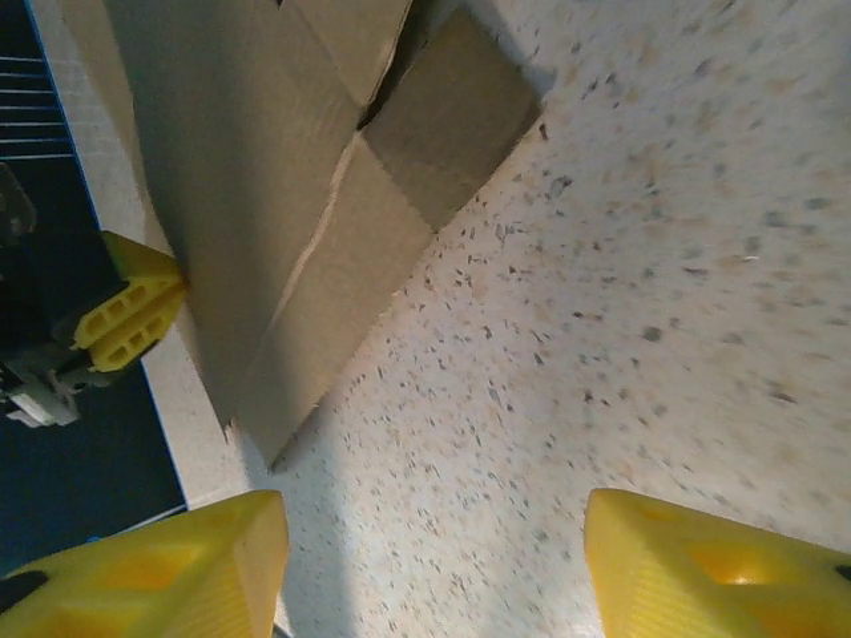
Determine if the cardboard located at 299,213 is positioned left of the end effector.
yep
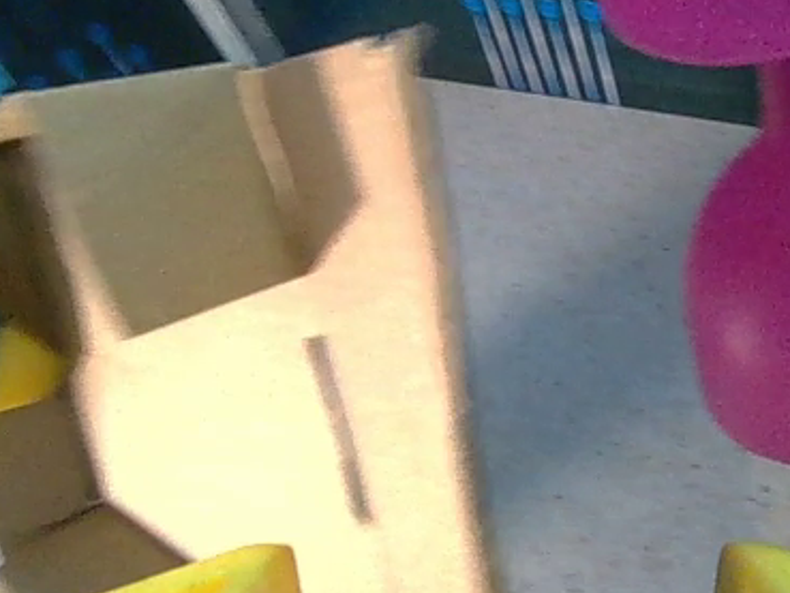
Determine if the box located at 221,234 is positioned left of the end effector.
yep
